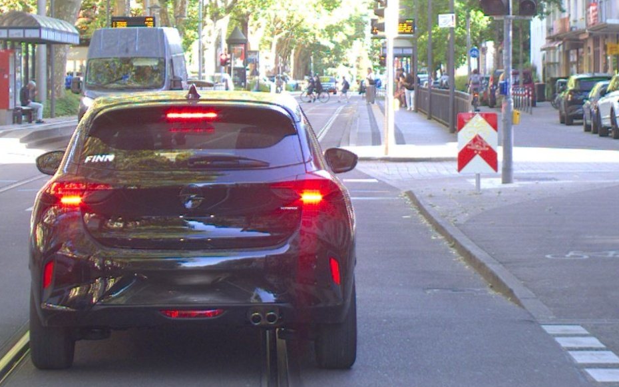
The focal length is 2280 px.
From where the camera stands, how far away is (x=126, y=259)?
11095mm

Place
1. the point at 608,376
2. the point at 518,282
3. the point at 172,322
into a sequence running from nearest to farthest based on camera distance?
the point at 172,322 < the point at 608,376 < the point at 518,282

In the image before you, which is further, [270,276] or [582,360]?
[582,360]

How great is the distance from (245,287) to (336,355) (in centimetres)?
92

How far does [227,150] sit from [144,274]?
0.81 meters

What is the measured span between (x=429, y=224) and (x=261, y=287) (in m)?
12.8

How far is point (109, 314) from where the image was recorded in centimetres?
1110

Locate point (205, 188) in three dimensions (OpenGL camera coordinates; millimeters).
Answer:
(-507, 22, -11118)

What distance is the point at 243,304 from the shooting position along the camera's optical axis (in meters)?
11.1

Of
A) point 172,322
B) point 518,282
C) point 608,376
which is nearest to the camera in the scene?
point 172,322

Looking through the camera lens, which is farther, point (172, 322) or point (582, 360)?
point (582, 360)

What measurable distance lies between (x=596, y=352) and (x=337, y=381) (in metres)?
2.02

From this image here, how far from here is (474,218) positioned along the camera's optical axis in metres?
23.3

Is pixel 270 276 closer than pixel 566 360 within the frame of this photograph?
Yes

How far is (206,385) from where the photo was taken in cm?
1130

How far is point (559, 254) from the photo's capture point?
1864 centimetres

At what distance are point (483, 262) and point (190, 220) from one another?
327 inches

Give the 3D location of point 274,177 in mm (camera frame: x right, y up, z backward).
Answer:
(-172, 78, -11185)

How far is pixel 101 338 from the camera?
1152 centimetres

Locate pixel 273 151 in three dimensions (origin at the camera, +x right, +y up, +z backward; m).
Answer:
(-0.18, 0.21, -11.33)

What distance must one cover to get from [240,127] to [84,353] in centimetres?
139

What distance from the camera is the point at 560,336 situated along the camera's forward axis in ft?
44.6

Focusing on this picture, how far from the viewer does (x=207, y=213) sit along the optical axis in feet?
36.6
